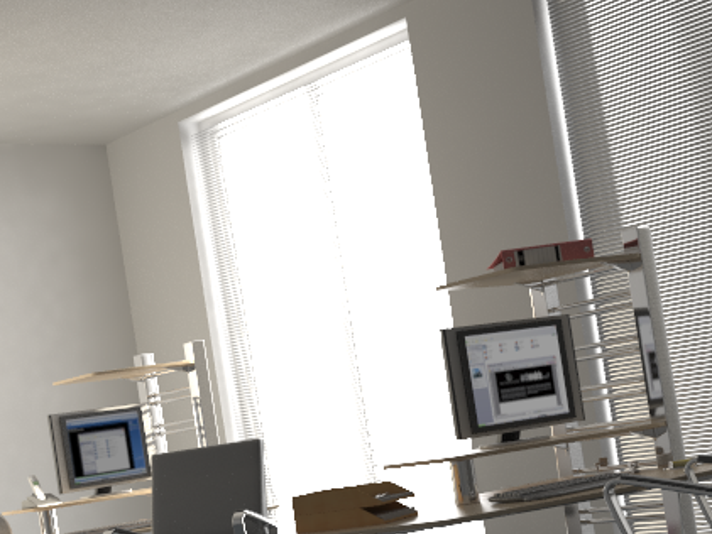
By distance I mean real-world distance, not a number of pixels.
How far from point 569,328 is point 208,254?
3.90 m

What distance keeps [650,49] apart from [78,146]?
418cm

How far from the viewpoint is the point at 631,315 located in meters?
6.38

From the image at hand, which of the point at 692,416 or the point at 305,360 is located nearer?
the point at 692,416

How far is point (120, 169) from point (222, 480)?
143 inches

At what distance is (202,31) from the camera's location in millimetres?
7236

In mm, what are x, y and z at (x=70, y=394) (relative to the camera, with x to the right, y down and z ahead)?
(-1689, 759, 8912)

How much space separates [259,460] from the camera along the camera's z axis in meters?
6.06

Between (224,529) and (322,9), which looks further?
(322,9)

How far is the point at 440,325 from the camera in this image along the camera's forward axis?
7264 mm

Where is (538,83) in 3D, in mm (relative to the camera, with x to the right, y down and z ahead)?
(801, -798, 6638)

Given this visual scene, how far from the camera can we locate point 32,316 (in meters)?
8.86

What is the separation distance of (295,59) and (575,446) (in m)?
3.22

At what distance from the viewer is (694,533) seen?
16.7ft

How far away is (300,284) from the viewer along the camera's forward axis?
8.14 m

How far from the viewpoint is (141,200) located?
29.9 ft

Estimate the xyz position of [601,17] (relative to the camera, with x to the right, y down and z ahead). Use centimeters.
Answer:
(104, -105, 644)

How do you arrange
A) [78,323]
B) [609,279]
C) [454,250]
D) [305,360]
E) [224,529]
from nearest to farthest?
[224,529]
[609,279]
[454,250]
[305,360]
[78,323]

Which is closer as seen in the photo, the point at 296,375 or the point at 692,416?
the point at 692,416

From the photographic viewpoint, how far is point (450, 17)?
7042 millimetres

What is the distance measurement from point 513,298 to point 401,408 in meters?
1.17

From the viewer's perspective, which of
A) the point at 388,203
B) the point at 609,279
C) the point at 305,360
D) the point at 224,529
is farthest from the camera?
the point at 305,360

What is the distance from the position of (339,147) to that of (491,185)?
1329 mm
